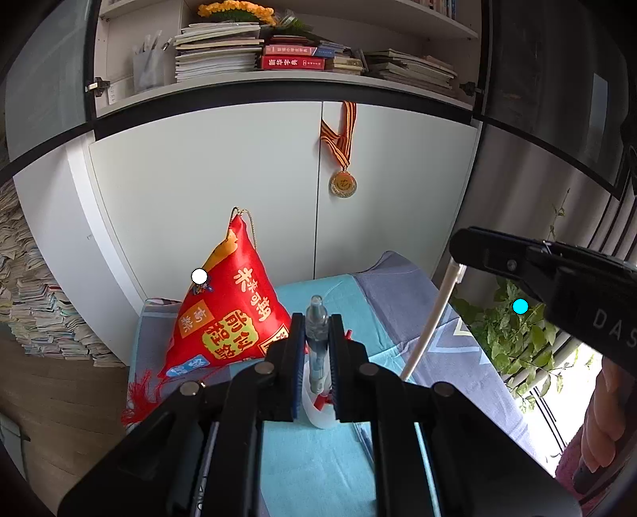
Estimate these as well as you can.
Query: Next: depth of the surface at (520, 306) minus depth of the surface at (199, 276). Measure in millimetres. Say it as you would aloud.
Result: One hundred seventy millimetres.
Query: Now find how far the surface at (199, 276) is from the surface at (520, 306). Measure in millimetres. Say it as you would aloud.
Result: Six hundred sixty-one millimetres.
